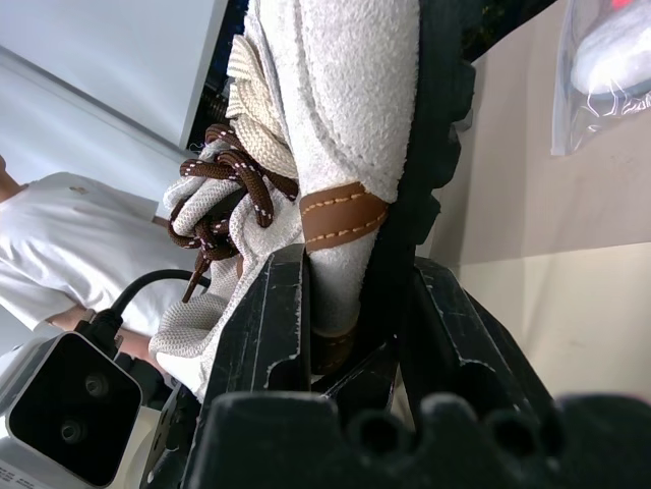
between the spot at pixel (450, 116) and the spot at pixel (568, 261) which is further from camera The spot at pixel (568, 261)
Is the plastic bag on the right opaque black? No, the plastic bag is transparent.
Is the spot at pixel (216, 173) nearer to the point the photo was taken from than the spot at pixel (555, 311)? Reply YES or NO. YES
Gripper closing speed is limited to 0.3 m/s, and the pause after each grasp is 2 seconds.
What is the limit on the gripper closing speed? 0.3 m/s
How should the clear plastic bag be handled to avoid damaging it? Grip it gently, without tearing the plastic.
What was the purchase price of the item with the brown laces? The photo cannot show its price.
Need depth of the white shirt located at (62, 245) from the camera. ~89.8 centimetres
